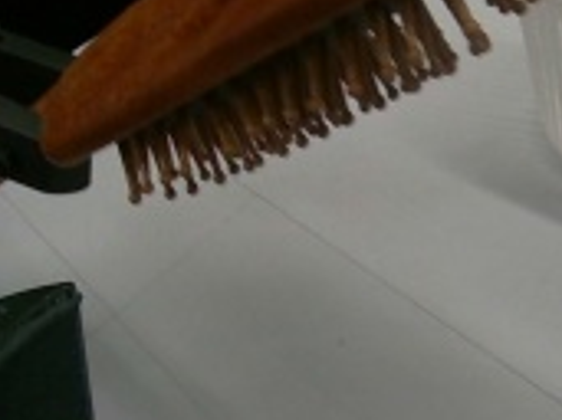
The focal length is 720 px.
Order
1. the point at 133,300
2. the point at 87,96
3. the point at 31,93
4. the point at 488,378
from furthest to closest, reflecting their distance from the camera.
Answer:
the point at 133,300, the point at 488,378, the point at 31,93, the point at 87,96

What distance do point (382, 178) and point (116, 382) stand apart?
15.6 cm

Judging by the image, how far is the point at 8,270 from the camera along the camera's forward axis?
15.95 inches

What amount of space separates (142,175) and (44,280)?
0.791 feet

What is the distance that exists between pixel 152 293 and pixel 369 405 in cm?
13.3

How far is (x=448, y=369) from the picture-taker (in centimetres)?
26.6

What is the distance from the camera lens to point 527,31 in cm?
27.8

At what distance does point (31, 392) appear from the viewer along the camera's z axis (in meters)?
0.078

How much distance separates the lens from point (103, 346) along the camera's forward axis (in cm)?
34.2

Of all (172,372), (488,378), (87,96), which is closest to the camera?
(87,96)

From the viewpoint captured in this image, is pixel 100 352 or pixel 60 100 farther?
pixel 100 352

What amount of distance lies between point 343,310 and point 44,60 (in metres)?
0.153

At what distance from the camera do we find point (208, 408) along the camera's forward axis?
296 mm

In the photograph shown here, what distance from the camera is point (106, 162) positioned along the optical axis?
439 millimetres

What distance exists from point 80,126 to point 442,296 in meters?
0.171

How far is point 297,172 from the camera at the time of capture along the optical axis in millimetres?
377

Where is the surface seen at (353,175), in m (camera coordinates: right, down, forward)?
(0.037, -0.017, 0.361)

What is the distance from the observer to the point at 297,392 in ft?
0.933

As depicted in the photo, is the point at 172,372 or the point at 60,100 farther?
the point at 172,372

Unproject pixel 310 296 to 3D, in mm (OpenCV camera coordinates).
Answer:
(14, 39, 316)

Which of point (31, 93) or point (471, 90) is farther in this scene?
point (471, 90)

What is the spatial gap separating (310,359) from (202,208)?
122 millimetres

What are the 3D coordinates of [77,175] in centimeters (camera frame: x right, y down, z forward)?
(-5.7, -0.9, 21.3)
